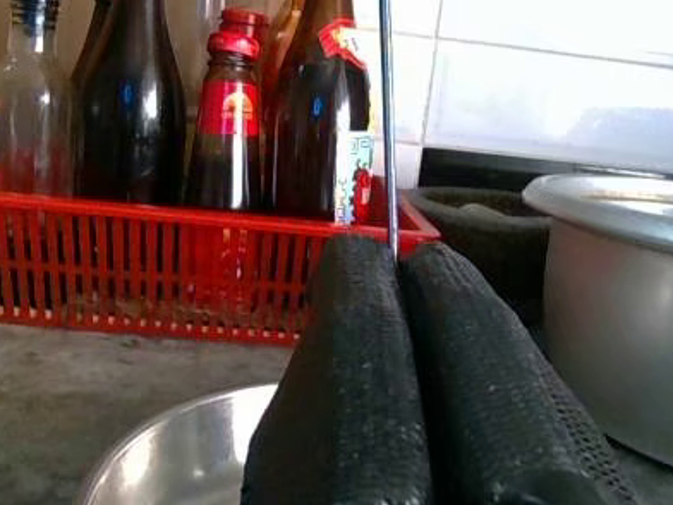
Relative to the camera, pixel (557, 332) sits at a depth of 0.379 m.
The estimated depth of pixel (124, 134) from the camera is 0.428 m.
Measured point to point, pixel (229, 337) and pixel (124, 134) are 0.142 m apart.
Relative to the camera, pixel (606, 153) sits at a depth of 0.650 m.
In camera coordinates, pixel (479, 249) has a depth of 0.500 m.
